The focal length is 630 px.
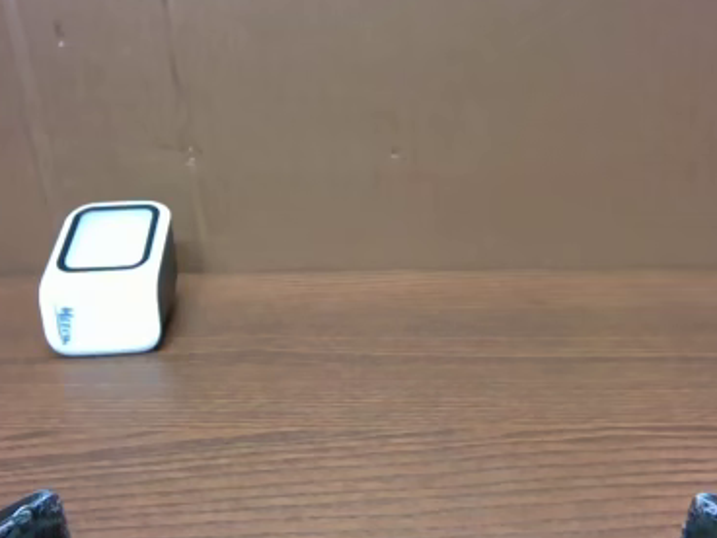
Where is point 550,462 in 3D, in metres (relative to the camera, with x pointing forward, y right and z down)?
(0.369, 0.114, 0.115)

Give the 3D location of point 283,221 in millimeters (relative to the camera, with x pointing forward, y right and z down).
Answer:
(632, -74, -47)

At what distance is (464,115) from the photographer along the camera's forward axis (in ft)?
1.919

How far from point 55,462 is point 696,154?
590 mm

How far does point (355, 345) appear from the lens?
0.504m

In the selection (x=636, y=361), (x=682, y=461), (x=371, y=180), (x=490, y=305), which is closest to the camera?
(x=682, y=461)

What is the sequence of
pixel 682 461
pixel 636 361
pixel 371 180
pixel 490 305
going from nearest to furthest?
1. pixel 682 461
2. pixel 636 361
3. pixel 490 305
4. pixel 371 180

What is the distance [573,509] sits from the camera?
0.335 m

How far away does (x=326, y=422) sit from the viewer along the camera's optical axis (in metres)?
0.415

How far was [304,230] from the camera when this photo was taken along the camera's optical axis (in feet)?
2.082

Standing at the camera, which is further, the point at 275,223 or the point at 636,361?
the point at 275,223

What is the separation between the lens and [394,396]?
438 mm

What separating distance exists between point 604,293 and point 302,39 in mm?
357

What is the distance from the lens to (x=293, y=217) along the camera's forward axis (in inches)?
24.78

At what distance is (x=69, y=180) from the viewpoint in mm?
623

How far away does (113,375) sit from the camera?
1.557ft

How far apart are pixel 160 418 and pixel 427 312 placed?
0.242m

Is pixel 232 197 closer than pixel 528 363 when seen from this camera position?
No

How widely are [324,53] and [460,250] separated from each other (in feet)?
0.748

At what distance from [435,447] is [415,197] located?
291mm

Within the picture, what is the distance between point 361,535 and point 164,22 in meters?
0.461

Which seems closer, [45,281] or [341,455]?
[341,455]

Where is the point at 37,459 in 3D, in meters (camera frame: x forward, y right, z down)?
(0.388, -0.198, 0.118)
